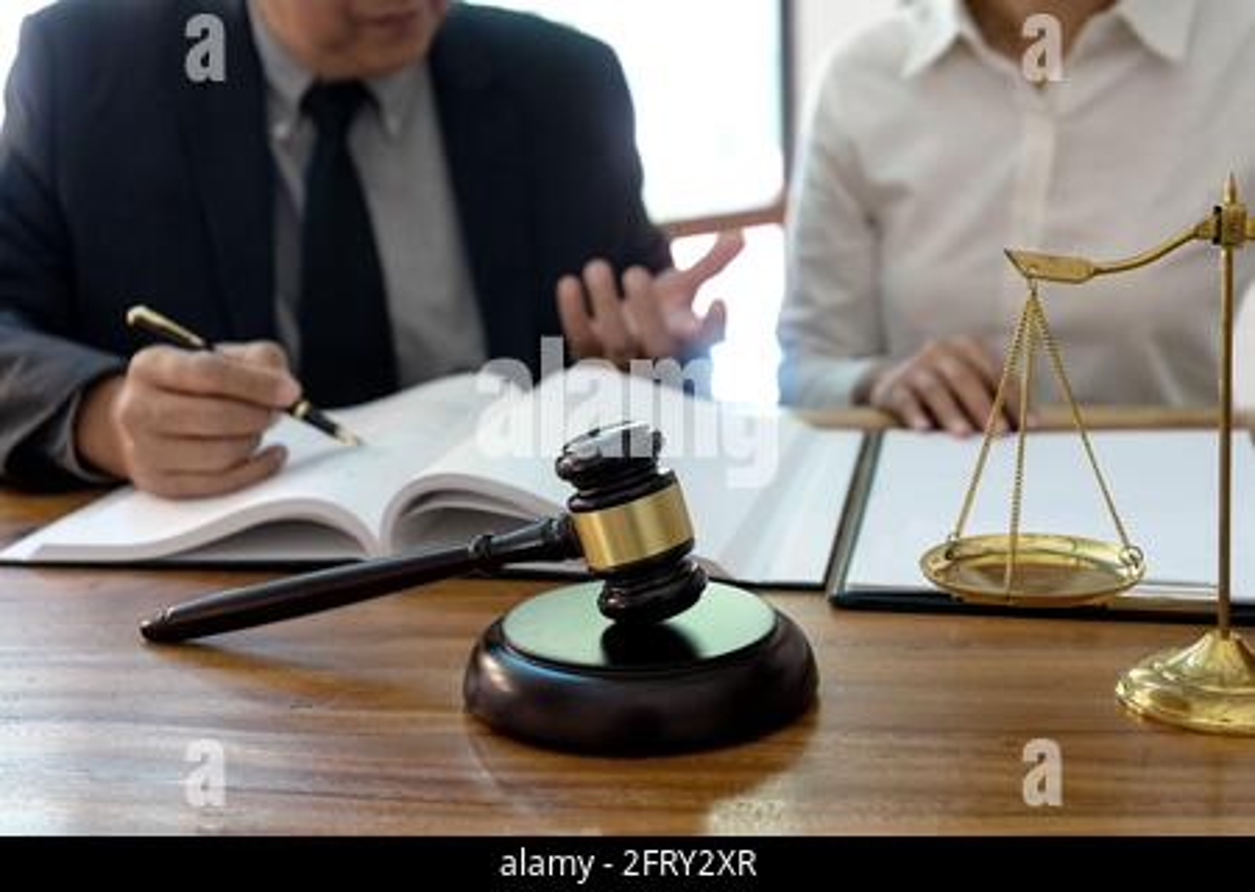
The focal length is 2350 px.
Between the sound block at (640, 675) and the pen at (204, 344), the one lying at greater depth is the pen.
The actual distance between the pen at (204, 344) and the scale pan at (1033, 570) is close to 0.407 m.
The picture puts the scale pan at (1033, 570) at a depth of 0.766 m.
For the spot at pixel (101, 595) versus the spot at pixel (1002, 202), the deeper object is the spot at pixel (1002, 202).
